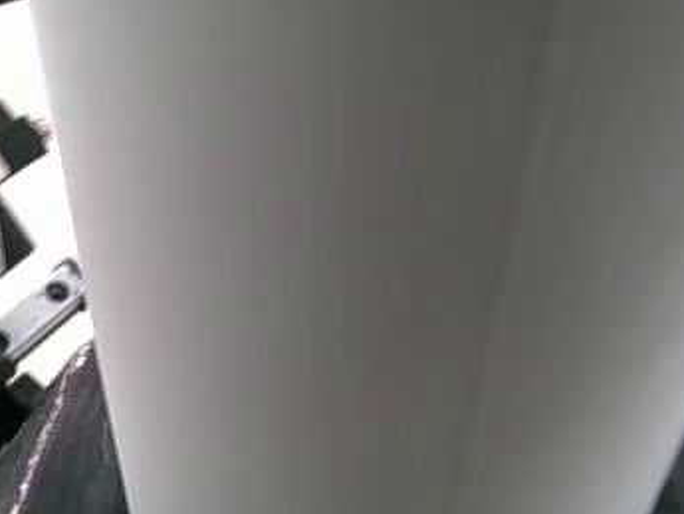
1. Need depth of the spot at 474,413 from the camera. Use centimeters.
Approximately 6.1 cm.
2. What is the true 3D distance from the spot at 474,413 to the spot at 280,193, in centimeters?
Approximately 2.3 cm.
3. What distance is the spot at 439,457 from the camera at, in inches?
Approximately 2.4 in.
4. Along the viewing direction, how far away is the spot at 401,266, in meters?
Approximately 0.055 m.
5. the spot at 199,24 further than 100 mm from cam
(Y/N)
N.
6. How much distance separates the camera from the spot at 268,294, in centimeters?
Approximately 5.6 cm.
